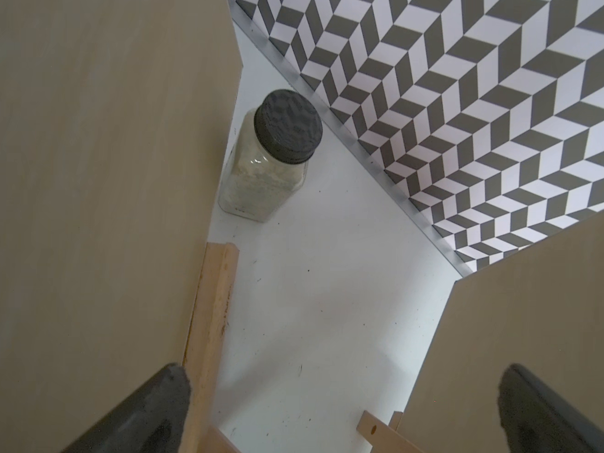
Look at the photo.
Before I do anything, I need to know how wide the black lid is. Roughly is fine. 0.05 m
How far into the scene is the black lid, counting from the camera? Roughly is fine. 0.22 m
